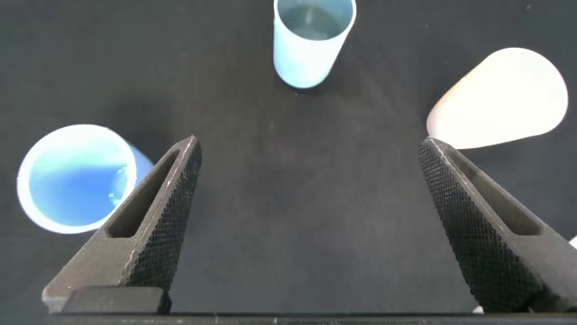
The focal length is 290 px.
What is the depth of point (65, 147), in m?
0.221
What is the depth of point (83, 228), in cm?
20.0
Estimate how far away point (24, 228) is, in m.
0.295
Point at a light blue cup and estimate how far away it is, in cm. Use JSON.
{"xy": [85, 168], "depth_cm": 25.6}
